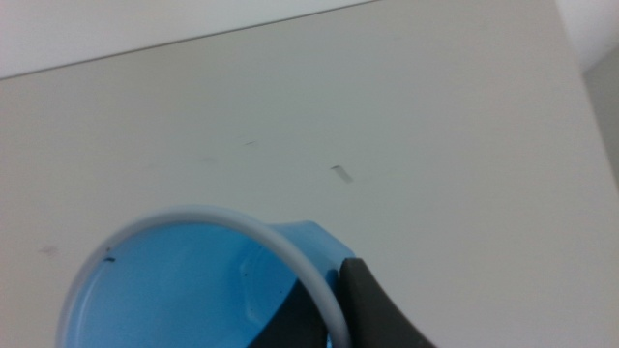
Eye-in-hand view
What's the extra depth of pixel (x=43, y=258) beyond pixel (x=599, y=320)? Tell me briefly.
Pixel (x=43, y=258) is more remote from the camera than pixel (x=599, y=320) by 4.7 cm.
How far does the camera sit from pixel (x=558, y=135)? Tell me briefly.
Seen from the camera, pixel (x=558, y=135) lies at a depth of 28.5 cm.
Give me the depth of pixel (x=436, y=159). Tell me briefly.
Measured from the camera, pixel (x=436, y=159) is 29.1 cm away.
